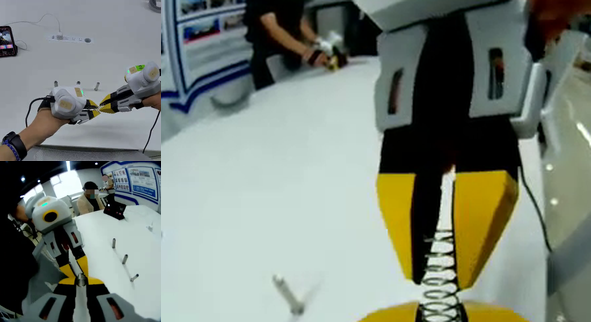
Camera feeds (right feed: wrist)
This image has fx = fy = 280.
From the look of it, the surface at x=351, y=309 is 25.6 cm from the camera.
Seen from the camera, the surface at x=235, y=37 lies further off than the surface at x=344, y=152 by about 152.9 cm.
Comparing the surface at x=221, y=256 with the surface at x=396, y=284, the object at greater depth is the surface at x=221, y=256.
The 3D distance between the surface at x=221, y=256 and the surface at x=351, y=309 comes to 21.3 cm.
The depth of the surface at x=385, y=85 exceeds that of the surface at x=468, y=318 by 5.5 cm.
